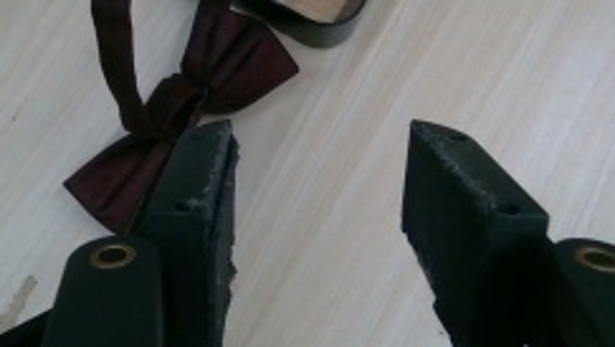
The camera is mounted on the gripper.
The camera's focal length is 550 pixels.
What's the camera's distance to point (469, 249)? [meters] It's roughly 0.081 meters from the lens.
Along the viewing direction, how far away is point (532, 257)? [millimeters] Estimated at 76 millimeters.
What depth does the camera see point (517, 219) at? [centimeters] About 7.4 centimeters from the camera.
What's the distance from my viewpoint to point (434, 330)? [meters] It's roughly 0.258 meters from the lens.
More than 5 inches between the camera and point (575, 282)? no
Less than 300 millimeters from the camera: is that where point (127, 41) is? yes
